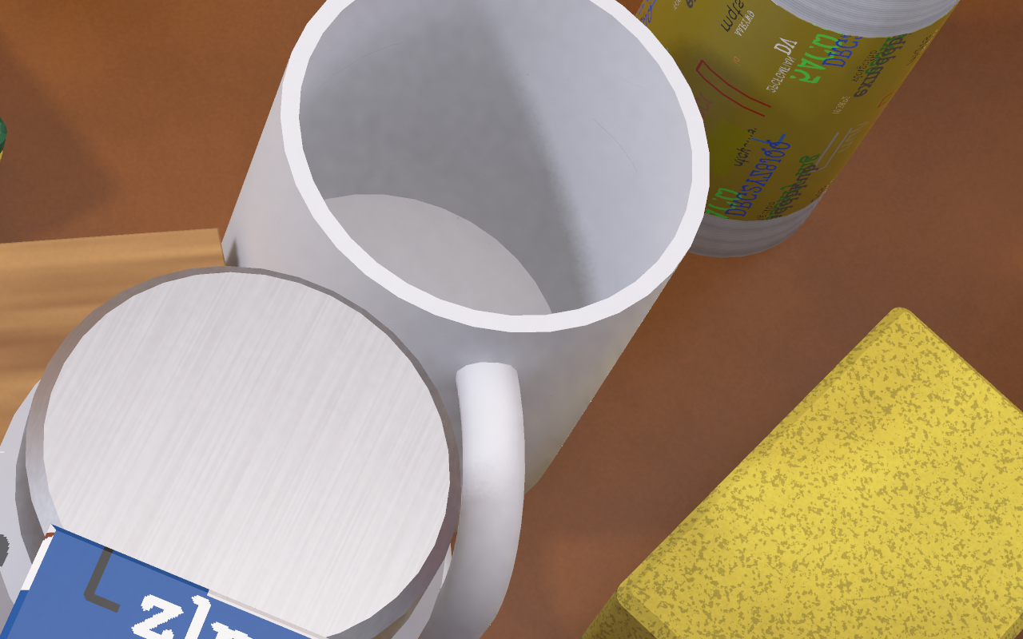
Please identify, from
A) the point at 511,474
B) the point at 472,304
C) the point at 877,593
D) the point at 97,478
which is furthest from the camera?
the point at 472,304

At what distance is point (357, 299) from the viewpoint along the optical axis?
487 mm

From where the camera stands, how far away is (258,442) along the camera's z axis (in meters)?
0.395

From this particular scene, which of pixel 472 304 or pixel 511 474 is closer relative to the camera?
pixel 511 474

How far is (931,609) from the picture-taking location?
21.14 inches

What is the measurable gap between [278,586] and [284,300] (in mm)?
41

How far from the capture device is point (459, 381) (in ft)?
1.616

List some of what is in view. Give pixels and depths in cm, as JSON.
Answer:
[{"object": "mug", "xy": [483, 216], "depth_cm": 57.9}]

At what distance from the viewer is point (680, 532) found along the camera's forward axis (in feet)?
1.746

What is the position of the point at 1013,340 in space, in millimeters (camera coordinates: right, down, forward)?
(99, 4, 607)

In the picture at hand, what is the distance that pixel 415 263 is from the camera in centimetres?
57.5

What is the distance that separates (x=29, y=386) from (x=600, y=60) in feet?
0.368

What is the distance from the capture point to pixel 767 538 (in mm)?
535

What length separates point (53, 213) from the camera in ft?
1.854

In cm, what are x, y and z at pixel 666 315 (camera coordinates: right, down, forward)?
(3.0, -0.1, 58.9)

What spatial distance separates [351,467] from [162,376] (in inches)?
1.06

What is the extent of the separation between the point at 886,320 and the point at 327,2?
0.420ft

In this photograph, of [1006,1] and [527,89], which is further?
[1006,1]
